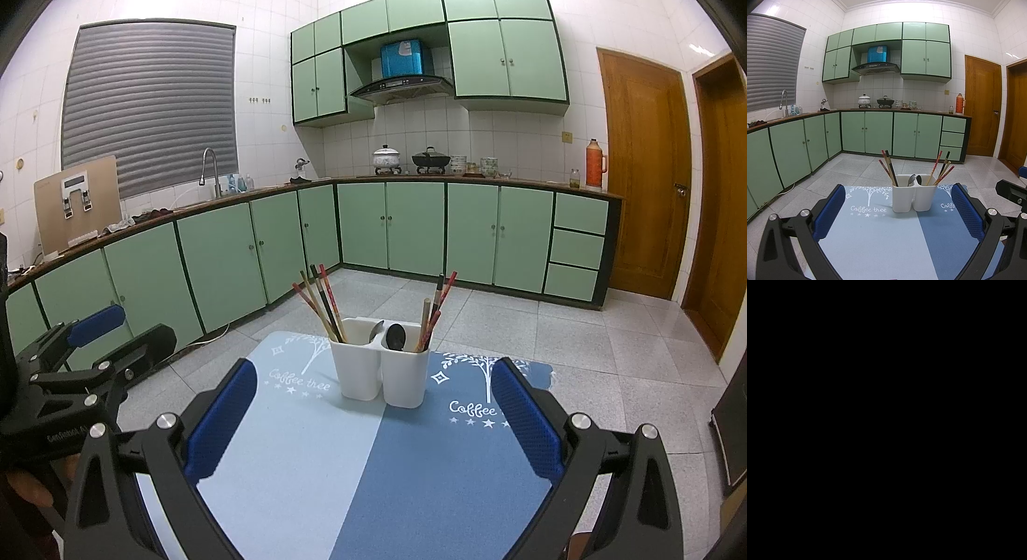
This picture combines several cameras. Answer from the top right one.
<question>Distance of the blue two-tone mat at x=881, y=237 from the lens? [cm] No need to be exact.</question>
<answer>32</answer>
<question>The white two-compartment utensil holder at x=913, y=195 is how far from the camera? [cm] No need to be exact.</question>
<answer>40</answer>
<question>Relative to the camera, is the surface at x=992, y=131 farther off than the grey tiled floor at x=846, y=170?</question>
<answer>Yes</answer>
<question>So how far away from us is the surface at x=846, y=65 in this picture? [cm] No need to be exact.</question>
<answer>204</answer>
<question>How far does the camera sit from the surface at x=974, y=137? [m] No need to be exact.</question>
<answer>2.23</answer>
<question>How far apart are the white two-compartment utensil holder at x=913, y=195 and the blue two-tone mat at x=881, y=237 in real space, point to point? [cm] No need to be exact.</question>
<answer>18</answer>
